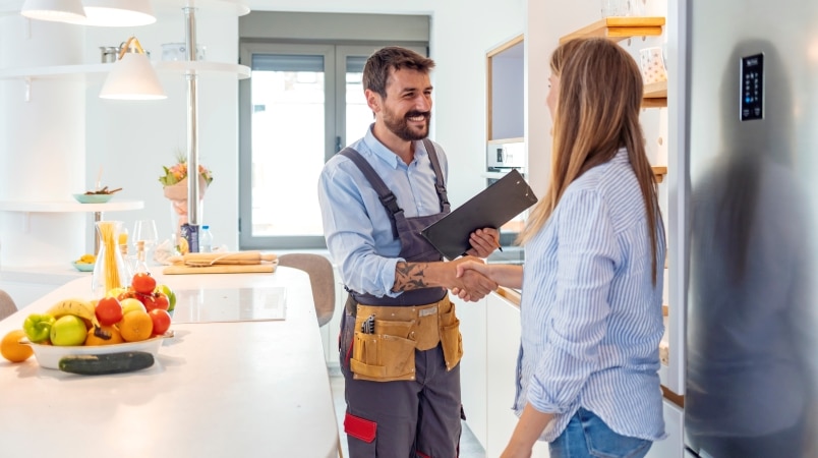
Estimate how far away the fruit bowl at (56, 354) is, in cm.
169.7
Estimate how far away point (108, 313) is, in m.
1.705
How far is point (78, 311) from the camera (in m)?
1.728
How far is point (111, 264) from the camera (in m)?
2.299
